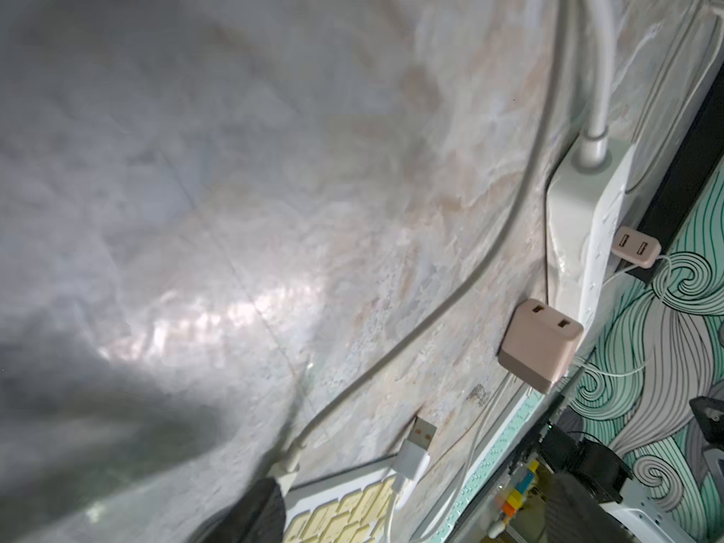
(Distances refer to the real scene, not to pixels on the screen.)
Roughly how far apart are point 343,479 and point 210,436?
0.263ft

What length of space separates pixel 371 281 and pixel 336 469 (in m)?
0.087

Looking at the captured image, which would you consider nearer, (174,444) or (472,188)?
(174,444)

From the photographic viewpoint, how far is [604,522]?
0.222 feet

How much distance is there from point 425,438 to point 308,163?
0.154 m

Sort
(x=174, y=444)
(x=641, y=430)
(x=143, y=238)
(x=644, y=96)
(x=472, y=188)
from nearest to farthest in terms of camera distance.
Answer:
(x=143, y=238)
(x=174, y=444)
(x=472, y=188)
(x=644, y=96)
(x=641, y=430)

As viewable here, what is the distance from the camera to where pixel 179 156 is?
6.6cm

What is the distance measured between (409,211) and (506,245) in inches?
3.28

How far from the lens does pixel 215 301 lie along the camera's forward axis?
0.083 metres

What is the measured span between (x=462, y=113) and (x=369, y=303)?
6.2 centimetres

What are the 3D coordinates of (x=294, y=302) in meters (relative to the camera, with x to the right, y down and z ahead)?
(-0.017, 0.008, 0.098)

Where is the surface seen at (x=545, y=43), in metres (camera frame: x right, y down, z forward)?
(0.062, -0.072, 0.118)

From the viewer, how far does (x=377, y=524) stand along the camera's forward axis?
0.213m

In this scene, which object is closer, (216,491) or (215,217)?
(215,217)

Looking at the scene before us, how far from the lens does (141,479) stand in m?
0.092

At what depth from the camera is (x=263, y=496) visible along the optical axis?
88 millimetres

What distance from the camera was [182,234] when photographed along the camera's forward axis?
72 millimetres

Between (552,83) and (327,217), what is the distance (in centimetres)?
10.6

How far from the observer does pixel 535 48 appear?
11.6cm

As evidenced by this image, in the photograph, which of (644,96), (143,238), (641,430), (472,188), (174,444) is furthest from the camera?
(641,430)

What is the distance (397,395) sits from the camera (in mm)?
164

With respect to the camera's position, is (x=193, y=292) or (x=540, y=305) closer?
(x=193, y=292)

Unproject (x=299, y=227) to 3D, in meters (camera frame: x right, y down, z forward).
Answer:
(-0.014, -0.009, 0.088)
